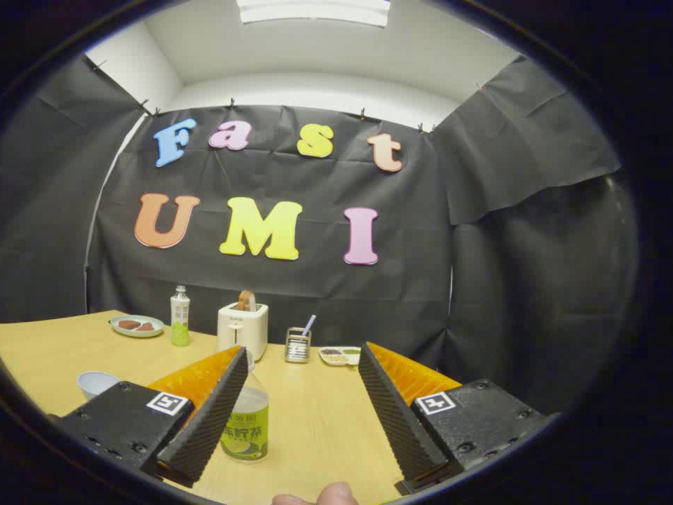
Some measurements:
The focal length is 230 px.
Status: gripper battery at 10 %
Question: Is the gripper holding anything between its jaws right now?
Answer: No, the jaws are open and nothing is gripped between them.

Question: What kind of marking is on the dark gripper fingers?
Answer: Each finger carries a small black-and-white square marker.

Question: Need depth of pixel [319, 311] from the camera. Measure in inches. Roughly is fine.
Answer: Its depth is about 36 in.

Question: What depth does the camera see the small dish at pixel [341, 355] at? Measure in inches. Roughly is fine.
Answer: 25 in, roughly.

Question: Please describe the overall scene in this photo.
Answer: A wide-angle view shows a light wooden table set with a toaster, bottles, a bowl and some plates, in front of black sheeting. Colourful letters on the sheeting spell "Fast UMI". Two dark gripper fingers with orange parts reach in from the bottom of the view.

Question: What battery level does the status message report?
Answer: 10 %

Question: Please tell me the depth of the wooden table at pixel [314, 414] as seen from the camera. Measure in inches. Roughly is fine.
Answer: It's roughly 12 in from the lens.

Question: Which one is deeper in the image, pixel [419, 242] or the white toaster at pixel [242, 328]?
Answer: Pixel [419, 242].

